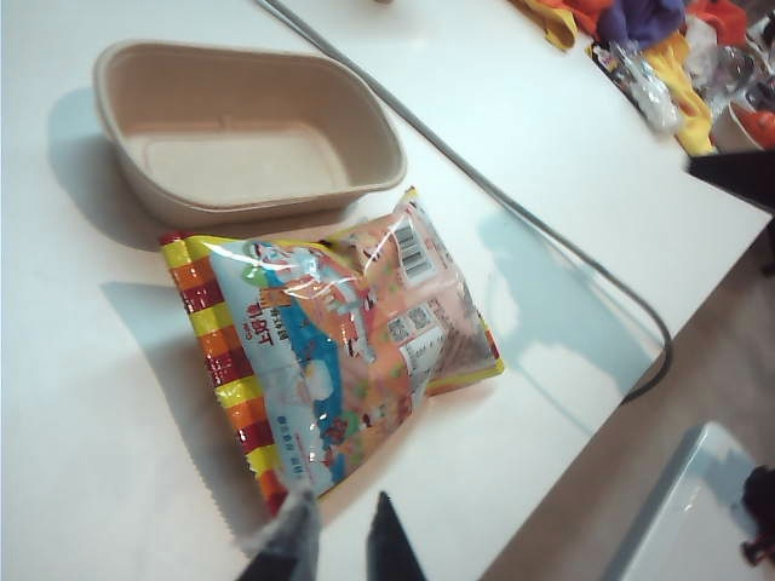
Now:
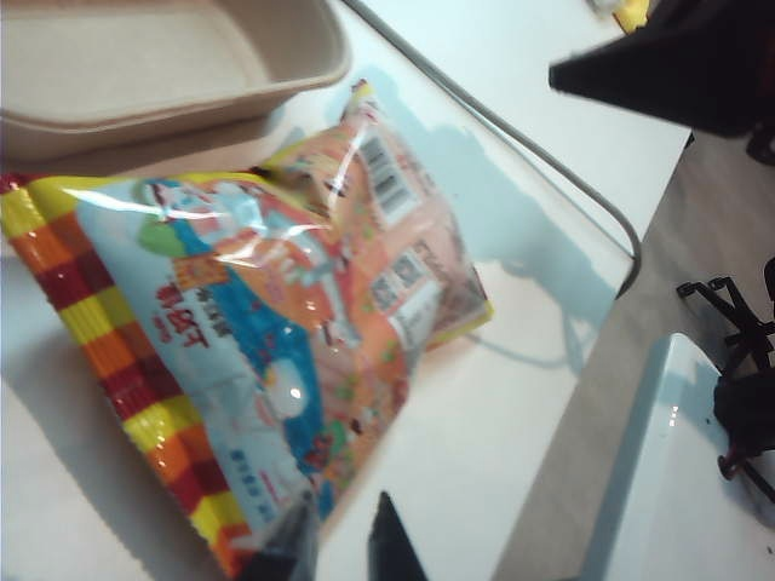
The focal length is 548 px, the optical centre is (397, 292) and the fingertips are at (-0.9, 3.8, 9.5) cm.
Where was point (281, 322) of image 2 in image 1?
[320, 335]
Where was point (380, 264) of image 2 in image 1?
[399, 310]
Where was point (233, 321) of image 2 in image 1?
[290, 330]
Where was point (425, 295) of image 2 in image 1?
[431, 337]
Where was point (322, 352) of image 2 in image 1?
[346, 360]
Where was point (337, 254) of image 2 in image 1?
[365, 297]
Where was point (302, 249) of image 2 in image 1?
[340, 291]
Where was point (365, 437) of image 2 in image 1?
[373, 430]
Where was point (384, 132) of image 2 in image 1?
[417, 223]
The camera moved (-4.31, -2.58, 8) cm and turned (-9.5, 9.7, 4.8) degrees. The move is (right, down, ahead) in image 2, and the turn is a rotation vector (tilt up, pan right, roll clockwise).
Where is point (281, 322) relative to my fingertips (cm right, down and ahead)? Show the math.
Match in image 1: (320, 335)
Lens distortion: small
Corrected for the turn = (320, 335) rotated by (9.5, -9.7, -4.8) degrees = (222, 254)
Disparity in y = 254 - 322 = -68 px
Pixels from centre = 254 - 292 = -38 px
Depth = (focal length * move down - pixels from centre * move ahead) / disparity = (548 * (-2.58) - (-38) * 8) / (-68) = (-1413.84 - (-304)) / (-68) = -1109.84 / (-68) = 16.3 cm
Right of the camera = (x - centre x) * depth / focal length = (281 - 397) * 16.3 / 548 = -3.5 cm
Down from the camera = (y - centre y) * depth / focal length = (322 - 292) * 16.3 / 548 = 0.9 cm
Offset = (right, down, depth) - fingertips = (-3.5, 0.9, 16.3) - (-0.9, 3.8, 9.5) = (-2.6, -2.9, 6.8) cm
Between the fingers? no
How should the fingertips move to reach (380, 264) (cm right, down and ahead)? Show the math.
Match in image 1: (399, 310)
Lens distortion: small
Corrected for the turn = (399, 310) rotated by (9.5, -9.7, -4.8) degrees = (303, 222)
Disparity in x = 303 - 380 = -77 px
Pixels from centre = 303 - 397 = -94 px
Depth = (focal length * move right - pixels from centre * move ahead) / disparity = (548 * (-4.31) - (-94) * 8) / (-77) = (-2361.88 - (-752)) / (-77) = -1609.88 / (-77) = 20.9 cm
Right of the camera = (x - centre x) * depth / focal length = (380 - 397) * 20.9 / 548 = -0.6 cm
Down from the camera = (y - centre y) * depth / focal length = (264 - 292) * 20.9 / 548 = -1.1 cm
Offset = (right, down, depth) - fingertips = (-0.6, -1.1, 20.9) - (-0.9, 3.8, 9.5) = (0.3, -4.9, 11.4) cm
Between the fingers? no
